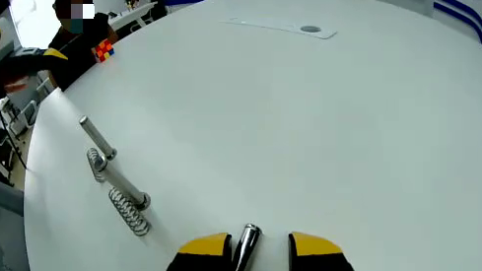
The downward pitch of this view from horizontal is 46 degrees.
